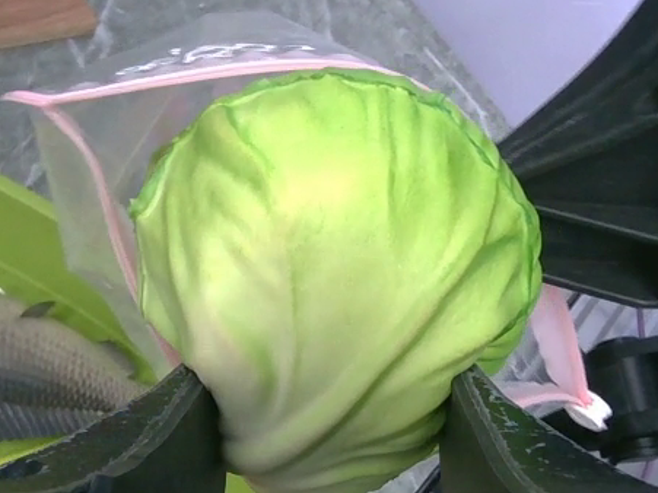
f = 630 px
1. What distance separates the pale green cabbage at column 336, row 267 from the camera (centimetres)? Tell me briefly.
About 10.9 centimeters from the camera.
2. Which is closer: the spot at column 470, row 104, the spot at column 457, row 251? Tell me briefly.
the spot at column 457, row 251
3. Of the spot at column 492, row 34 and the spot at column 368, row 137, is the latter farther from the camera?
no
